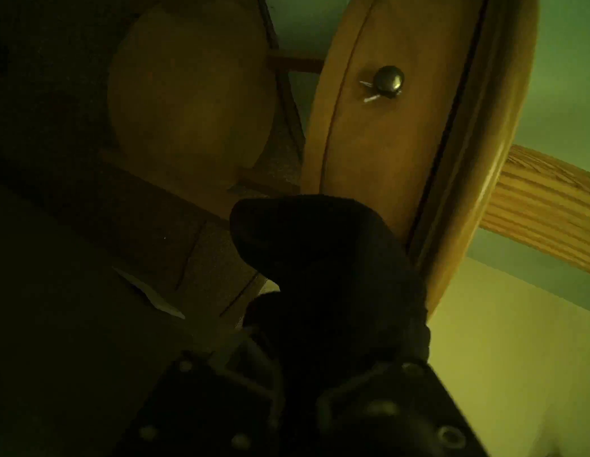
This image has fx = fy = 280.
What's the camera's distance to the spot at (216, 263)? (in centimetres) 92.5 cm
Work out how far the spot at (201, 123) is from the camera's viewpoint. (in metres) 0.537 m
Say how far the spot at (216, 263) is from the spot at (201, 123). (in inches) 20.2 in
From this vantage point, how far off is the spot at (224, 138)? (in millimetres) 600 mm
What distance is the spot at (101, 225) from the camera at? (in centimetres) 55.5 cm
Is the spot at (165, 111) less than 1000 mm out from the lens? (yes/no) yes
